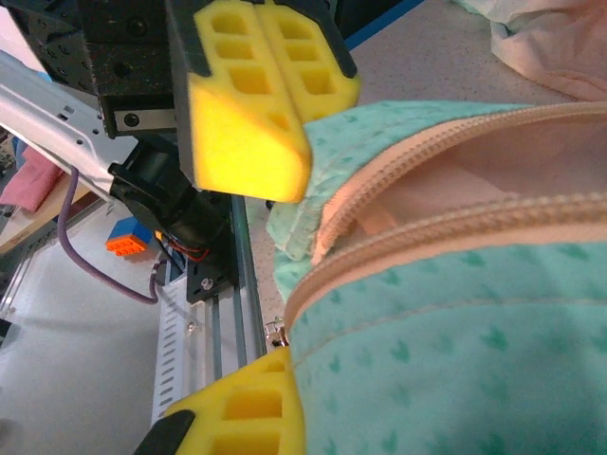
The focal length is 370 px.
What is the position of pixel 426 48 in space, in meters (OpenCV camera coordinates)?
(0.165, -0.248, 0.501)

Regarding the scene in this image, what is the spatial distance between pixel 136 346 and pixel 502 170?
0.477 meters

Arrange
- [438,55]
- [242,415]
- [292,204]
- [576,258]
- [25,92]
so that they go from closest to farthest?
[576,258] → [242,415] → [292,204] → [25,92] → [438,55]

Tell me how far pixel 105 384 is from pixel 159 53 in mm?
435

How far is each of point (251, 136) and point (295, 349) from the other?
0.052 meters

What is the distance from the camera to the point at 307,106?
0.321ft

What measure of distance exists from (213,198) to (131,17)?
0.369m

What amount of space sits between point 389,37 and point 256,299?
45.1 centimetres

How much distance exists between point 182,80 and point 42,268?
32.89 inches

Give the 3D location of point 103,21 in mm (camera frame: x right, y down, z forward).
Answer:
(-64, -67, 117)

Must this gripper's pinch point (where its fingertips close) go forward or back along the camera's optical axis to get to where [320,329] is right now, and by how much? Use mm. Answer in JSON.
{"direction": "back", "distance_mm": 34}

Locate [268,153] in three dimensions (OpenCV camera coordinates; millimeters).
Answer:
(-9, -19, 91)

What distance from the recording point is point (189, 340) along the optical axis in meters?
0.407

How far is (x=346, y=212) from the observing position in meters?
0.079

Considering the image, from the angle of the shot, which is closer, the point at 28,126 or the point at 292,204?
the point at 292,204

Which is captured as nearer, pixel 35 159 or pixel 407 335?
pixel 407 335

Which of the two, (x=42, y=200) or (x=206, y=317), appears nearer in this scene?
(x=206, y=317)

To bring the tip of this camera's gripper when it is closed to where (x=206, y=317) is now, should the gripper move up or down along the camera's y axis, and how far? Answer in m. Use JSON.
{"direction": "down", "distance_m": 0.061}

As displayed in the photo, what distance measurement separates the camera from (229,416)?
0.237 feet

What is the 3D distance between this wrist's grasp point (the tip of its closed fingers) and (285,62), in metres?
0.083

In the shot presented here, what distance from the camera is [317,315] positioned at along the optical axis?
2.38 inches

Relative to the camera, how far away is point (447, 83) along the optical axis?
1.431ft

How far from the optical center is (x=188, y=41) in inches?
3.81

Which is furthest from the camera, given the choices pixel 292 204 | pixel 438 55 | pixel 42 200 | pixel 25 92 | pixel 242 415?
pixel 42 200

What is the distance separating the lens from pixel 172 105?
0.148 meters

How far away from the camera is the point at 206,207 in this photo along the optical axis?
1.444ft

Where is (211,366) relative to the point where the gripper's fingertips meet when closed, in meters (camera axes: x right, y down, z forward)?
(-0.095, 0.100, 0.277)
